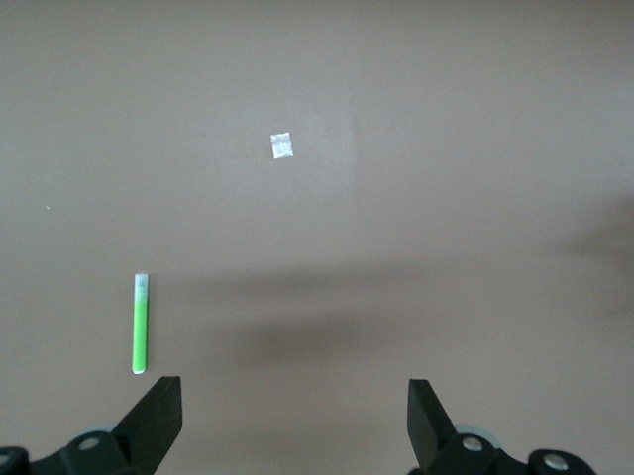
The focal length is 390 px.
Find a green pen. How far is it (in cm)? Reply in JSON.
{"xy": [140, 325], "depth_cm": 49.5}
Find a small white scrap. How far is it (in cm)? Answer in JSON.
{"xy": [283, 147], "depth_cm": 47.8}
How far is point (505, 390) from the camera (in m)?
0.528
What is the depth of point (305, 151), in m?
0.479
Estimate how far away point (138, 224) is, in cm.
48.3
